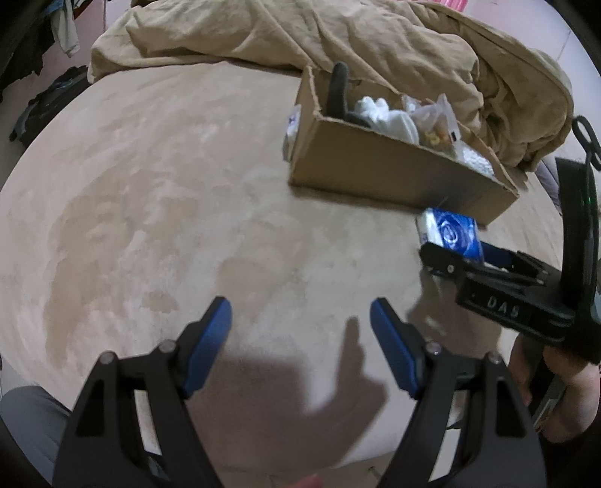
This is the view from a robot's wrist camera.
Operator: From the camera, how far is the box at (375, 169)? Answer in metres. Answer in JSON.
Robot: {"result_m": 0.154}
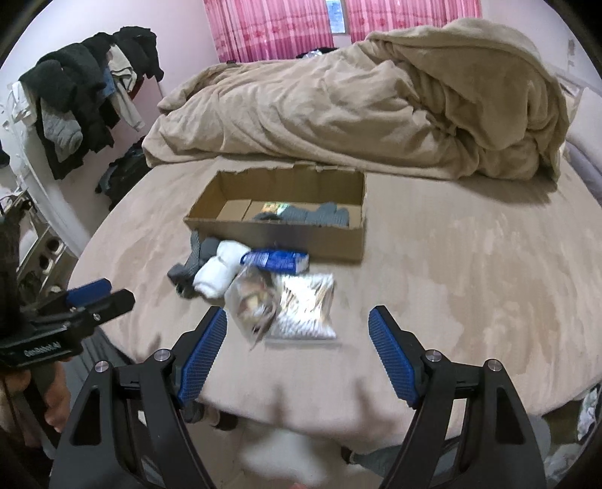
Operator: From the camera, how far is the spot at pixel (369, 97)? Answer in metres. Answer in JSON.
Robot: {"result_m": 0.345}
